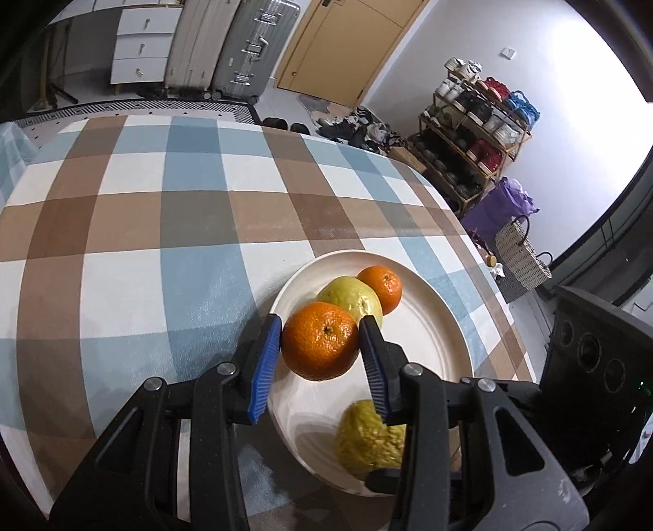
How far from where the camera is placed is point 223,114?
139.5 centimetres

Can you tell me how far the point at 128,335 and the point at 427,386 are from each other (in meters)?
0.185

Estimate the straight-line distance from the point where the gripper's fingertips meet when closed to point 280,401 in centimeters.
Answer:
7.4

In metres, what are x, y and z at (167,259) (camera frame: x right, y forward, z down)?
(-0.129, 0.184, 0.003)

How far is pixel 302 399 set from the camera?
0.163 meters

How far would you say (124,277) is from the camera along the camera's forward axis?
15.5 centimetres

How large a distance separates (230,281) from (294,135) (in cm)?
31.5

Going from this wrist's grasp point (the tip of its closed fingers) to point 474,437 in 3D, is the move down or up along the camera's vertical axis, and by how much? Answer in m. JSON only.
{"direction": "down", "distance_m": 0.019}

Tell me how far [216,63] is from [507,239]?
86.66 inches

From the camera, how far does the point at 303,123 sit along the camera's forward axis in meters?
1.927

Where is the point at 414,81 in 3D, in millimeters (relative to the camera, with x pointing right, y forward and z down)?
(1082, 2224, -1998)

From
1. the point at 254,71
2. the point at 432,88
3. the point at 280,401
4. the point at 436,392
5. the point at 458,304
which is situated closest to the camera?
the point at 436,392

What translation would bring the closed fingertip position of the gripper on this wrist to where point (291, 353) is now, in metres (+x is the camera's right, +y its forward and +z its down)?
(-0.013, -0.021, 0.010)

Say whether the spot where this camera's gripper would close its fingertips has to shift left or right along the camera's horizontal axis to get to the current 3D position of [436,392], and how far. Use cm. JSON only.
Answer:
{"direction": "right", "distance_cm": 3.6}

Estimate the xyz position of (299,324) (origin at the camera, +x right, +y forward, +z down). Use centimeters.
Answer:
(-1.0, 11.4, 3.2)

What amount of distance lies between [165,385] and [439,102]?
99.04 inches

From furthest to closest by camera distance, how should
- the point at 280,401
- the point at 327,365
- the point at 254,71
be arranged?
the point at 254,71, the point at 280,401, the point at 327,365

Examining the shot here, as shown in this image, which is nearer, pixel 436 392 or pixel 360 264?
pixel 436 392

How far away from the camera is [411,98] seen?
230.6 cm

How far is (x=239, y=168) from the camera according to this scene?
29.1cm

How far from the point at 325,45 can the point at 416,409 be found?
119.62 inches

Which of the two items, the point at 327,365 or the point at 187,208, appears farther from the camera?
the point at 187,208

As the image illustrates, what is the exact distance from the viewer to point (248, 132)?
1.149ft

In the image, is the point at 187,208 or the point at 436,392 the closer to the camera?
the point at 436,392

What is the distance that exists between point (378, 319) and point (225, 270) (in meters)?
0.132

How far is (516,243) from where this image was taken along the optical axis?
1003 mm

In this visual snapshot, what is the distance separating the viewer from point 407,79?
2297 mm
